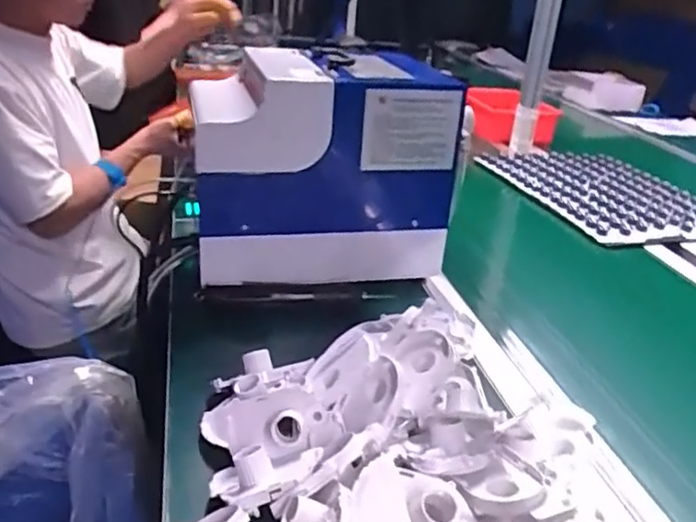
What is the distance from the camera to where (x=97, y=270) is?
3.603 ft

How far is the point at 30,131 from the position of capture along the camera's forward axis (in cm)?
91.3

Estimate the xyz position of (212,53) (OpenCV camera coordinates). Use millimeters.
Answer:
(-399, -609, 1882)

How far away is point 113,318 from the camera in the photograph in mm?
1115

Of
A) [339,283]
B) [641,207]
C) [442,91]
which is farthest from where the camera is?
[641,207]

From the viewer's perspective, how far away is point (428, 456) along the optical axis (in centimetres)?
49.1

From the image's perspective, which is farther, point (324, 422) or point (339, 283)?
point (339, 283)

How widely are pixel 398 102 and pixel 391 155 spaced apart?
0.064m

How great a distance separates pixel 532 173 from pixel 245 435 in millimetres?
934

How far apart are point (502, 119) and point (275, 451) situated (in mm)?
1116

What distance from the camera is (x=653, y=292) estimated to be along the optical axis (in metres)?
1.131

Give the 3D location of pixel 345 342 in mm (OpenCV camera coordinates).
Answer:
(-3, 80, 633)

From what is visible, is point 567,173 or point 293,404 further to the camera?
point 567,173

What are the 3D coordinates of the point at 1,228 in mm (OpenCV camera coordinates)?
(-528, -50, 975)

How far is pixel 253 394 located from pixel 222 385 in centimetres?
7.0

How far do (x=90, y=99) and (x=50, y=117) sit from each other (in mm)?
290

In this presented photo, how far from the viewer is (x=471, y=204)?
1.490 m

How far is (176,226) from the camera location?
3.462 feet

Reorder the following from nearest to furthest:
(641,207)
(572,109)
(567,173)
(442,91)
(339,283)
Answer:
(442,91) → (339,283) → (641,207) → (567,173) → (572,109)

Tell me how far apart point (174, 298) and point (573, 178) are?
2.831 ft

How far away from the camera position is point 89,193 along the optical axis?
3.486 feet

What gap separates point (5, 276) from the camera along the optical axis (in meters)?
1.034

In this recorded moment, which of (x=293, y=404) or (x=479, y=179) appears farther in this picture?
(x=479, y=179)
